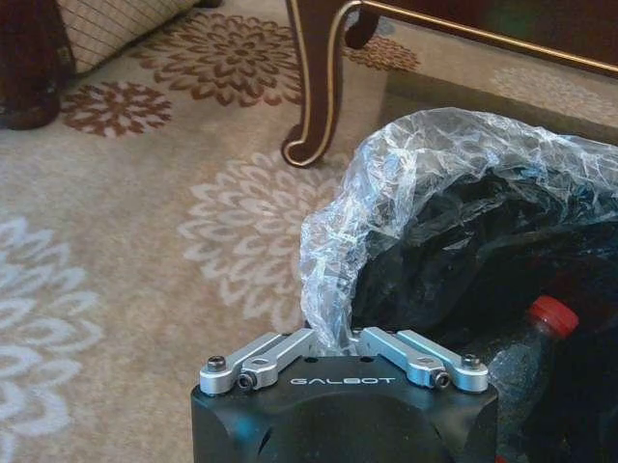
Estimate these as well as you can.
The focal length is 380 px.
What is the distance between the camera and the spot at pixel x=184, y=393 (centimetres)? Roughly 45.3 cm.
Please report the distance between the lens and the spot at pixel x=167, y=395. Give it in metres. Roughly 0.448 m.
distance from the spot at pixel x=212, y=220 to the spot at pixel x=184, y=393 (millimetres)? Roughly 290 mm.
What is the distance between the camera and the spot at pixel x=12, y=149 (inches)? Roughly 26.8 in.
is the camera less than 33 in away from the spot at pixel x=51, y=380 Yes.
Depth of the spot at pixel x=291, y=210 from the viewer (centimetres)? Roughly 69.4 cm.
